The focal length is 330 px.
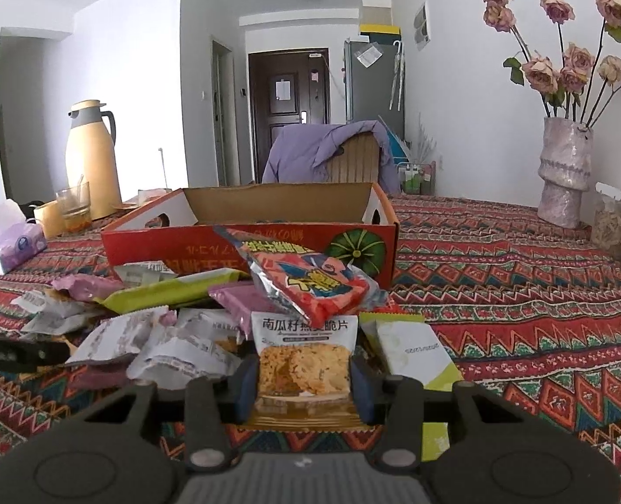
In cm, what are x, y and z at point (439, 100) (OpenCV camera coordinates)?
(80.8, -97.6, 178.6)

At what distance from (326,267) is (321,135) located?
1.169 m

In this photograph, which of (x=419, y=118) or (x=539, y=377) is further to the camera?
(x=419, y=118)

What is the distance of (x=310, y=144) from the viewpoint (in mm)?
1270

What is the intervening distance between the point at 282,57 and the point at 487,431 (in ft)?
16.772

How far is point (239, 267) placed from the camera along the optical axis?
320 mm

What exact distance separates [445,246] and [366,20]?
150.37 inches

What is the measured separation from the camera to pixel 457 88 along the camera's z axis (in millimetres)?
1443

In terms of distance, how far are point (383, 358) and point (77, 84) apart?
376.4 cm

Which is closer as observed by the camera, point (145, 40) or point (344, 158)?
point (344, 158)

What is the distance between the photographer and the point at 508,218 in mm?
578

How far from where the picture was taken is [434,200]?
0.709m

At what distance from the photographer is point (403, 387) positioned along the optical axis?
86mm

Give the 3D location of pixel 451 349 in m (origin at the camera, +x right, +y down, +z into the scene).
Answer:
(0.112, 0.075, 0.230)

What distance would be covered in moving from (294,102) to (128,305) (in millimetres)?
4798

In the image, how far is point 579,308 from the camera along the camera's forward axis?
26.6 centimetres

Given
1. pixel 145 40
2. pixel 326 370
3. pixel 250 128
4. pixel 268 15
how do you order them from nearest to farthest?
pixel 326 370, pixel 145 40, pixel 268 15, pixel 250 128

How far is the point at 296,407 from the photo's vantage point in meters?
0.117

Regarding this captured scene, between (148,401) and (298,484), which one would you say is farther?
(148,401)

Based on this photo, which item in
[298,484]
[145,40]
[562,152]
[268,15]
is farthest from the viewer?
[268,15]

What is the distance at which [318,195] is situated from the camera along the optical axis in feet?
1.681

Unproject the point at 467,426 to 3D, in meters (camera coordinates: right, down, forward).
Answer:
(0.037, 0.040, 0.061)

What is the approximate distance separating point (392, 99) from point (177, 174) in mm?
2125
